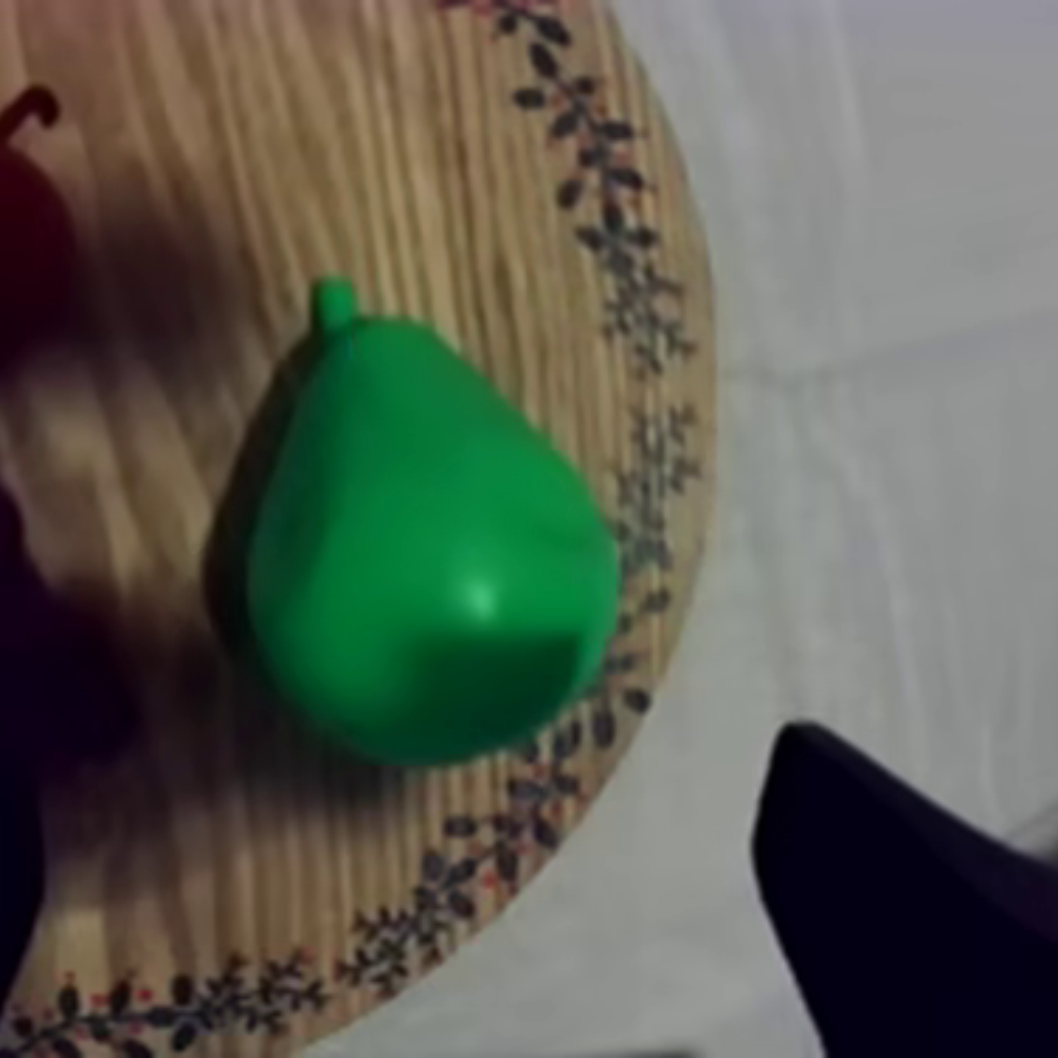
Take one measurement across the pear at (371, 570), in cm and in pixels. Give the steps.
Real size ≈ 6.9 cm
Opposite edges: (266, 682), (522, 413)
Apparent size = sqrt((522 - 266)^2 + (682 - 413)^2) = 371 px
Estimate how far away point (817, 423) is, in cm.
28.6
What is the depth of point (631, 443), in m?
0.248
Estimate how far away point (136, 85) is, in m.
0.216
